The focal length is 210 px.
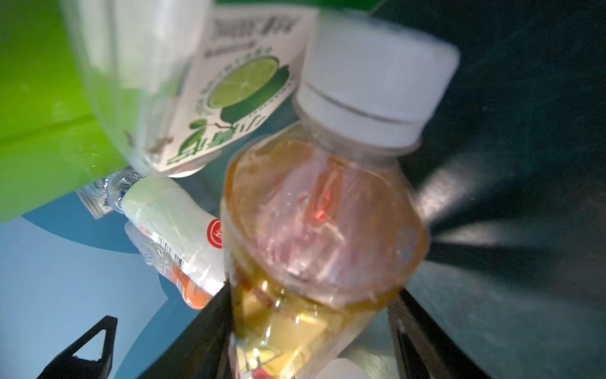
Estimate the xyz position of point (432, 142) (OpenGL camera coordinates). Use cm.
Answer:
(4.5, 1.0, -7.6)

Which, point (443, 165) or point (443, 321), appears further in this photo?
point (443, 321)

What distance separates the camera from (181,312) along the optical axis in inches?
26.94

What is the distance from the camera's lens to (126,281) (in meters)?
0.600

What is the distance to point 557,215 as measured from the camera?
0.064m

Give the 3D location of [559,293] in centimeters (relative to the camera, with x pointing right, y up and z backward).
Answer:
(8.6, -3.8, -7.2)

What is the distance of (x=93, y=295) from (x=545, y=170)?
0.843m

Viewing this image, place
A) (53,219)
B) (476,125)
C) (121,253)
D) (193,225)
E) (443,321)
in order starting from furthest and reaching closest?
1. (121,253)
2. (53,219)
3. (193,225)
4. (443,321)
5. (476,125)

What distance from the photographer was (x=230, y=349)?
88 millimetres

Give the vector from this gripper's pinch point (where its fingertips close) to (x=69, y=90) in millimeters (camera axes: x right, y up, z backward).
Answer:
(-118, 89, -13)

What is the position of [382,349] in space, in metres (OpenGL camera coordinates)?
(0.055, -0.116, -0.151)

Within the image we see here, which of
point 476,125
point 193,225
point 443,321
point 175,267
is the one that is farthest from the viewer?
point 175,267

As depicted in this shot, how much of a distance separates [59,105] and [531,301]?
0.743ft

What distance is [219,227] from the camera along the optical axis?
0.189 metres

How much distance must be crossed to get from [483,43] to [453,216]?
2.16 inches

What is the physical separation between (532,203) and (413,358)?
0.063 meters

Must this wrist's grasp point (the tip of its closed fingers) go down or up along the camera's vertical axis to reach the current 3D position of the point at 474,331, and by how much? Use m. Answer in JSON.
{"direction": "down", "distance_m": 0.018}

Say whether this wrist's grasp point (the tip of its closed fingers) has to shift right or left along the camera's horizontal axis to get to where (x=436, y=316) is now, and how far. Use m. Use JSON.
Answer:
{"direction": "right", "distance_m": 0.068}

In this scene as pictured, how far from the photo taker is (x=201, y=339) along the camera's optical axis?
7.0cm

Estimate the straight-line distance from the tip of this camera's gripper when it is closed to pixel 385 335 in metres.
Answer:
0.088

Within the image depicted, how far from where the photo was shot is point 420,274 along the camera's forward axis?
0.103m

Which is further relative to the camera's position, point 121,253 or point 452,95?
point 121,253

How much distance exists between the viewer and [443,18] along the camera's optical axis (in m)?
0.061

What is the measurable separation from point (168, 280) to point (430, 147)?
32.34 inches

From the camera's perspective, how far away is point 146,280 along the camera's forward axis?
63.0cm

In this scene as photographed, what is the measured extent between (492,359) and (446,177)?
0.296 feet

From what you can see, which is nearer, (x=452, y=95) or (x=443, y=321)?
(x=452, y=95)
